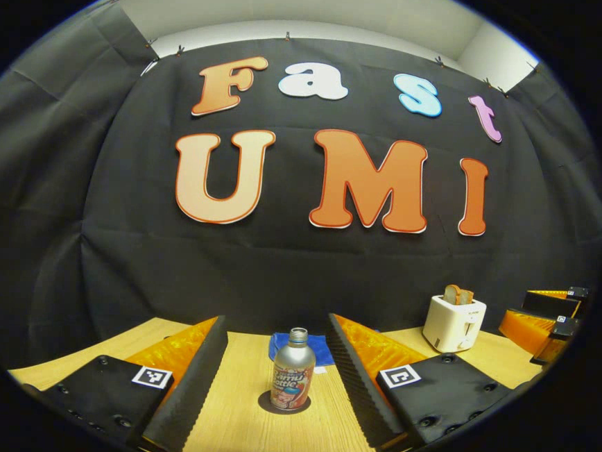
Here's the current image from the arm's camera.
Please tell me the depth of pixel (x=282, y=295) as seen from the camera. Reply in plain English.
Maybe 56.5 cm.
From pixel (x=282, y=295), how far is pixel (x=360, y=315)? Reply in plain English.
I'd say 25.0 cm.
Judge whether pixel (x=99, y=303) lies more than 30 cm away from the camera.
Yes
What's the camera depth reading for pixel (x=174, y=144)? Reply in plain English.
The depth is 57.2 cm.
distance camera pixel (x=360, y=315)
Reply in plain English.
Roughly 59.8 cm.
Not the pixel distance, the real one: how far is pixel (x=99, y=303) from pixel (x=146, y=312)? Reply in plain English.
~20.5 cm
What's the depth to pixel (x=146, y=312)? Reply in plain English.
It's roughly 53.4 cm from the lens.
